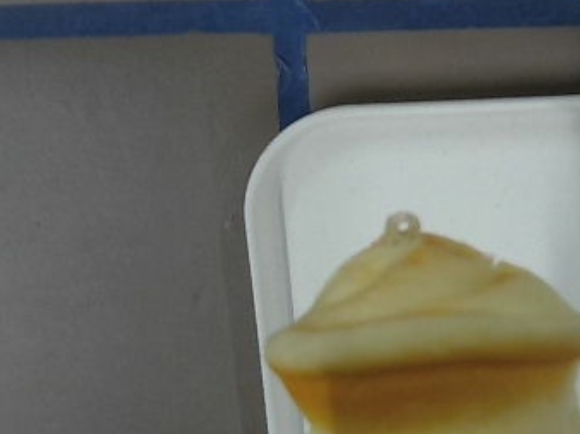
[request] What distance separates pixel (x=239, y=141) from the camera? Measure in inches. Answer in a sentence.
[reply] The distance between the lens and pixel (x=239, y=141) is 10.0 inches.
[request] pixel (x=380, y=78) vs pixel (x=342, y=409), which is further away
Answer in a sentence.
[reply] Comparing pixel (x=342, y=409) and pixel (x=380, y=78), the more distant object is pixel (x=380, y=78).
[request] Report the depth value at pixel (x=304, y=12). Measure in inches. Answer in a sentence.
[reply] The z-distance from the camera to pixel (x=304, y=12) is 9.4 inches.
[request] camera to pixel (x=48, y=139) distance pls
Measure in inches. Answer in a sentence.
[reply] The z-distance from the camera to pixel (x=48, y=139) is 10.2 inches.
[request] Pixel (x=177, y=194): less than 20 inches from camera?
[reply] yes
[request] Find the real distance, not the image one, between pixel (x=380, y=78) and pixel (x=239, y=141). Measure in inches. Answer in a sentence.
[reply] The estimated distance from pixel (x=239, y=141) to pixel (x=380, y=78) is 1.9 inches.
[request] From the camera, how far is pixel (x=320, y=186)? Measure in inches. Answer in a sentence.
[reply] The range from the camera to pixel (x=320, y=186) is 9.9 inches.
